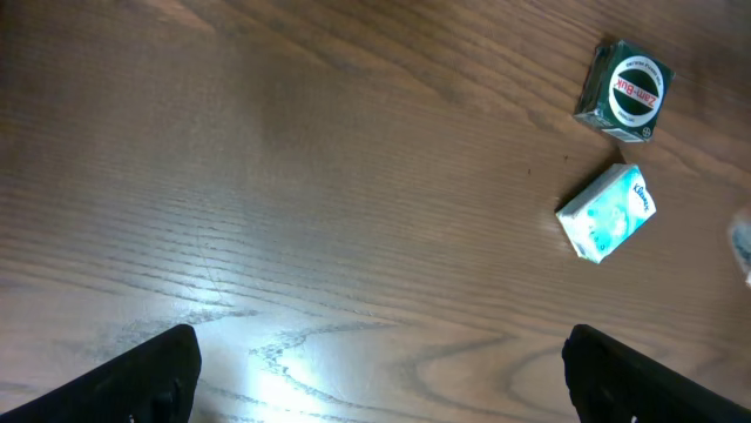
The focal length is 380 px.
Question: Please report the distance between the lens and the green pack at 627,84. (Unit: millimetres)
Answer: approx. 304 mm

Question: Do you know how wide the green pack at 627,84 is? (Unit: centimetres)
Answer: approx. 6.5 cm

